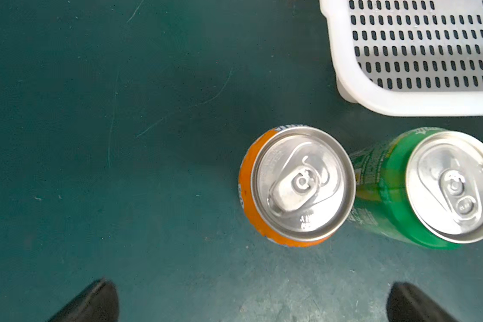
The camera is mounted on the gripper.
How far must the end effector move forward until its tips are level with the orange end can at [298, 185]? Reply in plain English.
Ignoring sideways offset, the orange end can at [298, 185] is ahead of the fingertips along the gripper's pointing direction by 0.057m.
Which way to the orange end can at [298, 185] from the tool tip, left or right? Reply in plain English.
Horizontally, the orange end can at [298, 185] is offset from the gripper to the right.
